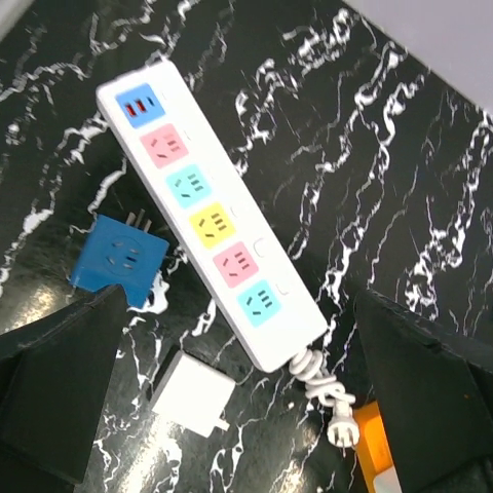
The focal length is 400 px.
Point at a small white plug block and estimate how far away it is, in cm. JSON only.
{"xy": [193, 392], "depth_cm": 34.4}
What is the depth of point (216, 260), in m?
0.364
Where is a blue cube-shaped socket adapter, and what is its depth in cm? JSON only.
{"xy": [124, 256], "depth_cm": 31.2}
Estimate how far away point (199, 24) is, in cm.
41.9
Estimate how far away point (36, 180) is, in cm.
35.5
